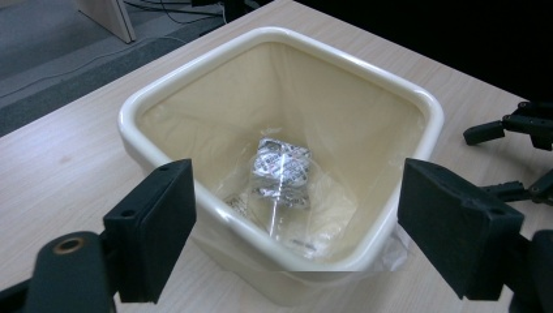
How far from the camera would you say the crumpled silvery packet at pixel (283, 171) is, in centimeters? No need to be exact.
28 centimeters
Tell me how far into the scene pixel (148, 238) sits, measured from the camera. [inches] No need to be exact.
3 inches
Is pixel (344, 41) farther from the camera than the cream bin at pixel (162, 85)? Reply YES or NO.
YES
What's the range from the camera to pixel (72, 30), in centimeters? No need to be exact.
164 centimeters
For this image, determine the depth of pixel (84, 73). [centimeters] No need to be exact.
142 centimeters
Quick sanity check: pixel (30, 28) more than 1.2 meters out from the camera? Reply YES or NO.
YES
